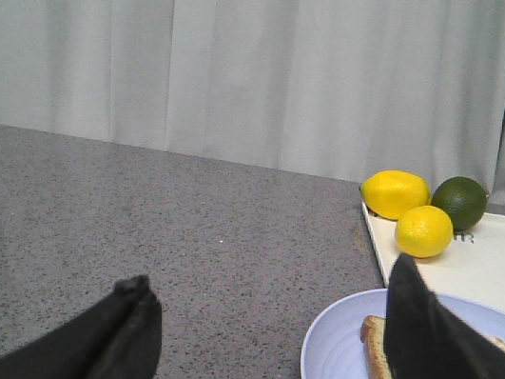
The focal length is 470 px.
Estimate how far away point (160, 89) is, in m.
0.72
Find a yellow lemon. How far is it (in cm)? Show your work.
Location: (423, 230)
Edges: (396, 231), (452, 231)
Apparent size = 452 - 396 = 56 px
Actual size: about 6.0 cm
Distance from the camera = focal length * actual size / apparent size = 470 * 6.0 / 56 = 50.4 cm
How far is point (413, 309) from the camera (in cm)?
9.7
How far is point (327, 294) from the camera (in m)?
0.44
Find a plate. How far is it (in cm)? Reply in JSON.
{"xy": [335, 378], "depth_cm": 32.7}
